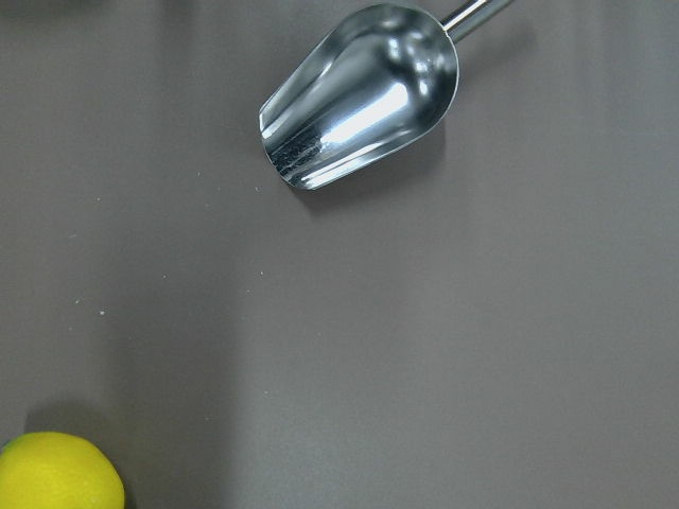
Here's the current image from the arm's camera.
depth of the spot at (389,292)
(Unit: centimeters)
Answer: about 36.5 centimeters
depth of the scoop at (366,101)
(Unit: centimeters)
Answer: about 34.8 centimeters
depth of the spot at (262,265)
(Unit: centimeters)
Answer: about 36.2 centimeters
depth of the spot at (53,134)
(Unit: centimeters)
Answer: about 36.0 centimeters
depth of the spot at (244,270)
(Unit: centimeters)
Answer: about 36.1 centimeters
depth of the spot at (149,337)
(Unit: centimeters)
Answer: about 35.6 centimeters
